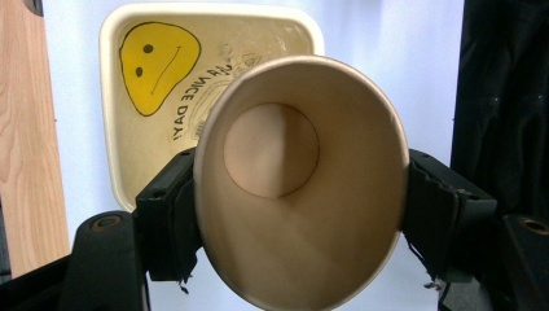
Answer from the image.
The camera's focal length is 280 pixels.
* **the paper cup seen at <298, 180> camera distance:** 15.9 centimetres
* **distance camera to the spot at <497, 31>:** 34.9 centimetres
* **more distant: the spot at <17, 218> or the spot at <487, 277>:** the spot at <17, 218>
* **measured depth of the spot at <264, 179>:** 15.8 centimetres
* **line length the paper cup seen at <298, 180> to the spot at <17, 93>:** 40.1 centimetres
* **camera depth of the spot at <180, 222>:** 7.2 centimetres
